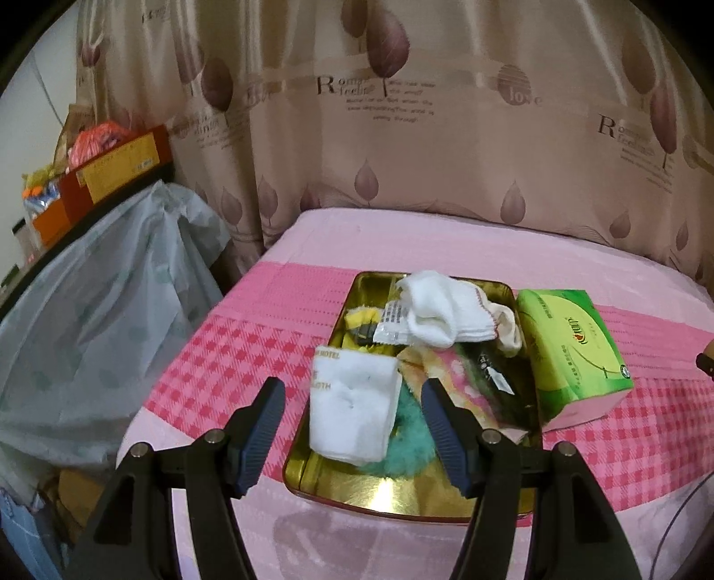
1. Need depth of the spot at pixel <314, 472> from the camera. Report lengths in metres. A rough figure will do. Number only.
0.19
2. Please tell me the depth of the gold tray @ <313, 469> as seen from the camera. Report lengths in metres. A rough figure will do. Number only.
0.19
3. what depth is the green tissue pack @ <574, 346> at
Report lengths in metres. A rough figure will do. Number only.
0.17
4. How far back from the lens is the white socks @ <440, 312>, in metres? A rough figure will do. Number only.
0.18
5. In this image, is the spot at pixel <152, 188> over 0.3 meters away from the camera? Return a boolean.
true
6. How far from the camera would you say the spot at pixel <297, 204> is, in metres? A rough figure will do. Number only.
0.59
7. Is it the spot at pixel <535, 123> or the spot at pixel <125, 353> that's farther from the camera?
spot at pixel <125, 353>
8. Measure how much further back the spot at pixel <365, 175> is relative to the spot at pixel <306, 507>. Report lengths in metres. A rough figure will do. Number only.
0.33
